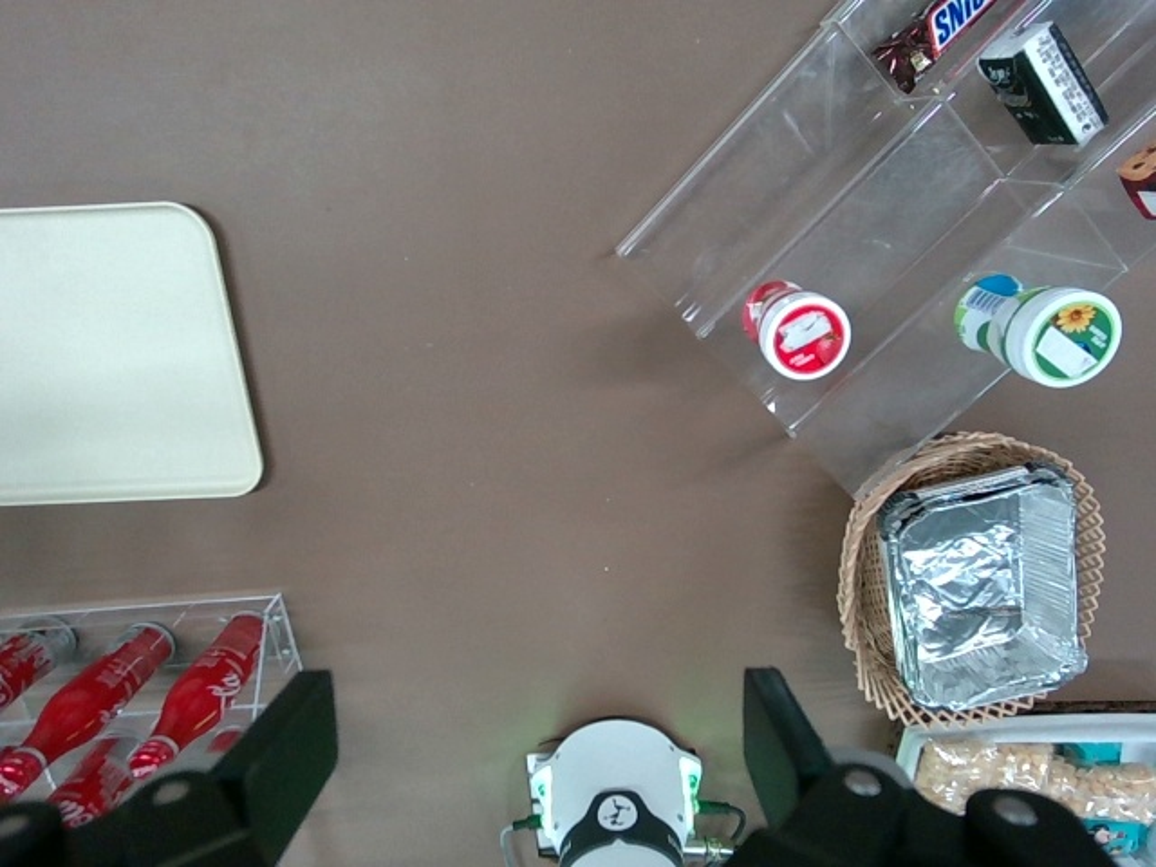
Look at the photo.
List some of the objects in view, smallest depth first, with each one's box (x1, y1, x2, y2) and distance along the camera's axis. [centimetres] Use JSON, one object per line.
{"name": "white jar with red label", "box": [742, 280, 851, 381], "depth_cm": 43.3}
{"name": "clear divided organizer", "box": [616, 0, 1156, 497], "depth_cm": 57.1}
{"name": "foil wrapped package", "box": [878, 462, 1087, 710], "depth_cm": 60.9}
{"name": "wicker basket", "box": [838, 434, 1105, 726], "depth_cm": 65.8}

